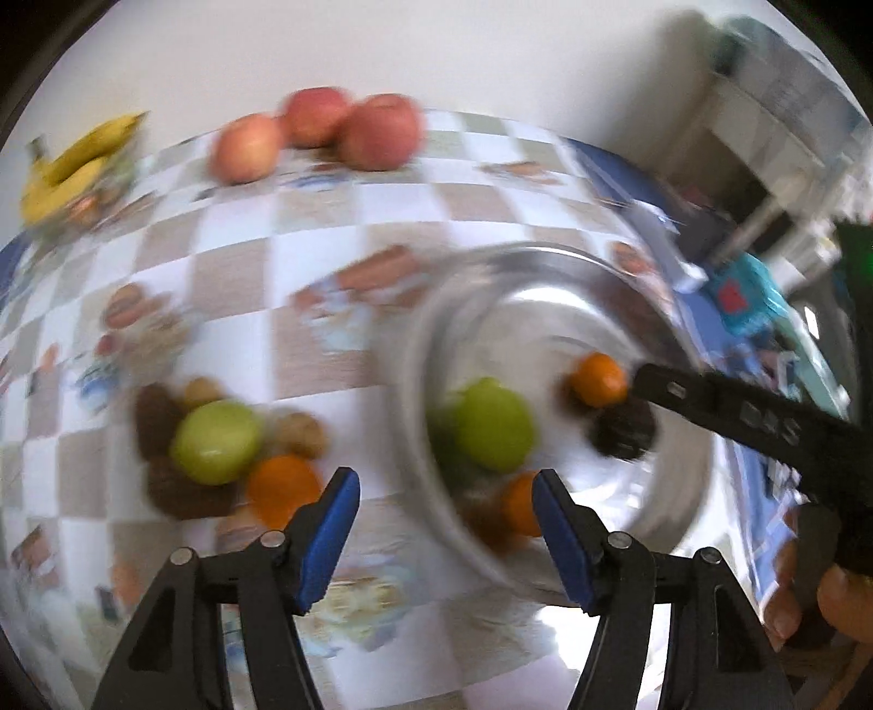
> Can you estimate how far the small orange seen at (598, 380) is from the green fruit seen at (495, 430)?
3.2 inches
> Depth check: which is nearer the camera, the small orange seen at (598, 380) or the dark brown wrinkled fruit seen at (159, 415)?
the dark brown wrinkled fruit
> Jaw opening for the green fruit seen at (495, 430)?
1.7 inches
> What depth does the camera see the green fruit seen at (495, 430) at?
6.2 inches
